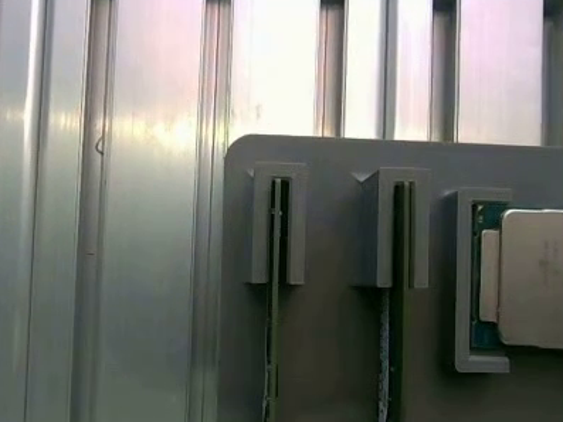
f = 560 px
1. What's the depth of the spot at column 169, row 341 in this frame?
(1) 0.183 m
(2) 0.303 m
1
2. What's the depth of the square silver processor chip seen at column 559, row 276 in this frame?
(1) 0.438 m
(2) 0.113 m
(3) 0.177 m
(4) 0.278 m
3
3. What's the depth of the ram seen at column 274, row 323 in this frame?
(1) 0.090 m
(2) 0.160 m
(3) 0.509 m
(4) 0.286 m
2
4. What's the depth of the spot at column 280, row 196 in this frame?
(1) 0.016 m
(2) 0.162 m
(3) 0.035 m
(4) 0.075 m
2
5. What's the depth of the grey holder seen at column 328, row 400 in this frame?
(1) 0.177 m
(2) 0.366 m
1
